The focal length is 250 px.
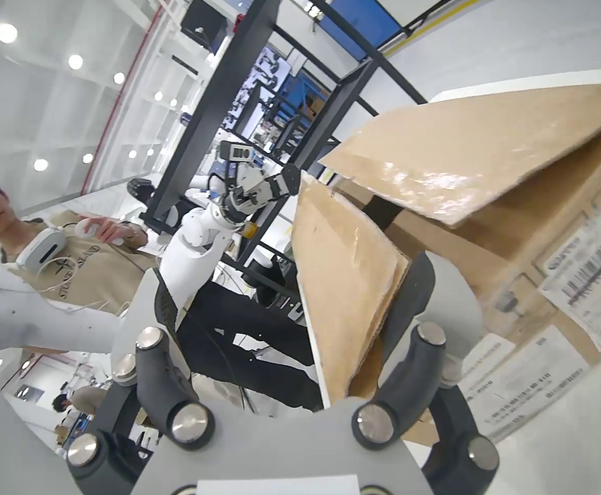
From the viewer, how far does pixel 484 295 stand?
0.412 ft

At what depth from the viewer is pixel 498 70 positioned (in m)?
1.326

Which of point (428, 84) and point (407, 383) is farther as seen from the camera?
point (428, 84)

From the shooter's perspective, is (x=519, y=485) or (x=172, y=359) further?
(x=519, y=485)

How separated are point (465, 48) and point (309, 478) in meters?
2.587

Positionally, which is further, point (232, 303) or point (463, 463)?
point (232, 303)

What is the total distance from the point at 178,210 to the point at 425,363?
1.381m

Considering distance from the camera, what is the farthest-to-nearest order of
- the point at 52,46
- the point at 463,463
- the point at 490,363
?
1. the point at 52,46
2. the point at 490,363
3. the point at 463,463

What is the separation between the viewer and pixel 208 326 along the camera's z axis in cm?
85.1

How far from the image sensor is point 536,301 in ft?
0.431

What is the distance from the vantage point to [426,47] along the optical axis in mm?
2299

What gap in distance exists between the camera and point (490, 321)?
133mm

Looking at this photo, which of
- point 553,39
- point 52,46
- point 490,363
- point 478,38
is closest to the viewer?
point 490,363

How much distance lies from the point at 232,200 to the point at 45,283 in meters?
0.669

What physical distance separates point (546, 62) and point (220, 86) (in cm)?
155.1

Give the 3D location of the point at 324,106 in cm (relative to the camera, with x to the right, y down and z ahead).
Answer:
(9.8, -55.4, 95.8)

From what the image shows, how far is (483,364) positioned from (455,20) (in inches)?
125.02

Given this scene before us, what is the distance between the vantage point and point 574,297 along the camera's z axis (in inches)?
5.23

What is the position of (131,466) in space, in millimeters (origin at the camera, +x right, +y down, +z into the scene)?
(-43, 56, 60)

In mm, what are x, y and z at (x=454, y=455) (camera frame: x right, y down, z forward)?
(40, 54, 63)

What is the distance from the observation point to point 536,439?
0.183 metres

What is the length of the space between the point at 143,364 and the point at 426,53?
316.5 centimetres

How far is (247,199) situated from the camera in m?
0.454
